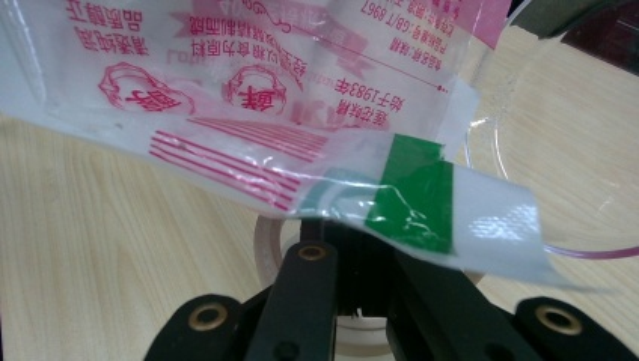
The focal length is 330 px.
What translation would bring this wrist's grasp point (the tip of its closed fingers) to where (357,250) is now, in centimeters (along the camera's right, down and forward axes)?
(0.1, 1.1, -3.1)

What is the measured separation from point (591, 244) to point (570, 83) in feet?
0.695

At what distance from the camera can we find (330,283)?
0.063 metres

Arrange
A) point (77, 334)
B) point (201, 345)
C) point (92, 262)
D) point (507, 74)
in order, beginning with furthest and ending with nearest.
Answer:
point (507, 74) > point (92, 262) > point (77, 334) > point (201, 345)

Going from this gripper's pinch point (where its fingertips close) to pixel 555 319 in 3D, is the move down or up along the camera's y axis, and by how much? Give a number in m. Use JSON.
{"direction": "down", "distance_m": 0.018}

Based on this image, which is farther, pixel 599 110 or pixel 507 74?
pixel 507 74

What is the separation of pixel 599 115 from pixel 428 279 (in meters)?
0.368

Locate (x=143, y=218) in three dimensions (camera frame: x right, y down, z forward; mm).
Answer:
(-126, 28, 236)

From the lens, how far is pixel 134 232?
22.9cm

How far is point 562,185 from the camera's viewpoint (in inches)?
10.32

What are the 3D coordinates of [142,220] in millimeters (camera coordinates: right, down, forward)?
(-127, 29, 235)

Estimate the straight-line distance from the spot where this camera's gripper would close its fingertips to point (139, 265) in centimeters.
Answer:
16.9

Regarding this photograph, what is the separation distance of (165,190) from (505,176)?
0.892ft

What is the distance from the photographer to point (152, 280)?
0.679 feet

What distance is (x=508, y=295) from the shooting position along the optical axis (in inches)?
8.06

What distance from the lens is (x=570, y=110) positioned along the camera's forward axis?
0.323m

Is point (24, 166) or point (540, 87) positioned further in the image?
point (540, 87)

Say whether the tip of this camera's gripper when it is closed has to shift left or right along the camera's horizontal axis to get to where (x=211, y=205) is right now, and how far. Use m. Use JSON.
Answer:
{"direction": "left", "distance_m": 0.089}

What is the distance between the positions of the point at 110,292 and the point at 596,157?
390mm

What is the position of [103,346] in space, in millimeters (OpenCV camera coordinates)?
(-122, 94, 183)

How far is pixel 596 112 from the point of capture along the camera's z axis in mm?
322

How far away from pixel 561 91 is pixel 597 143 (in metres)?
0.079

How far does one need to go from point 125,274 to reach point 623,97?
0.483 meters

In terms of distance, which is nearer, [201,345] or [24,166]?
[201,345]

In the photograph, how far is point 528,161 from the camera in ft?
0.912

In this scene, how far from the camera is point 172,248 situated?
0.221 m

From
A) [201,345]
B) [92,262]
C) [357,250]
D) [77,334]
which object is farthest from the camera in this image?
[92,262]
